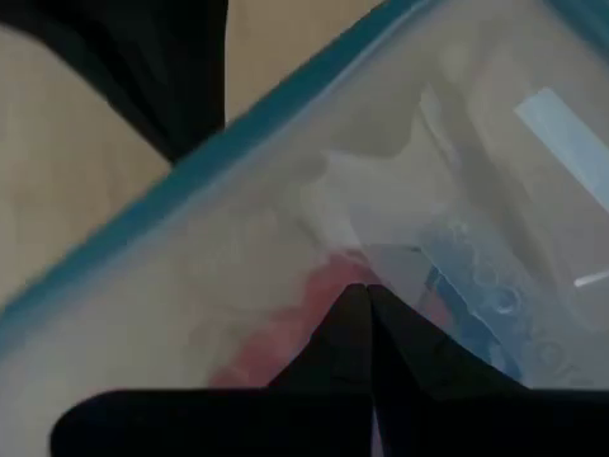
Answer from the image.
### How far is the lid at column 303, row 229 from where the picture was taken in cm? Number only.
16.3

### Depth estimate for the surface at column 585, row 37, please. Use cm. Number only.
15.4

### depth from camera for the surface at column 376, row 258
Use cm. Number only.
15.5

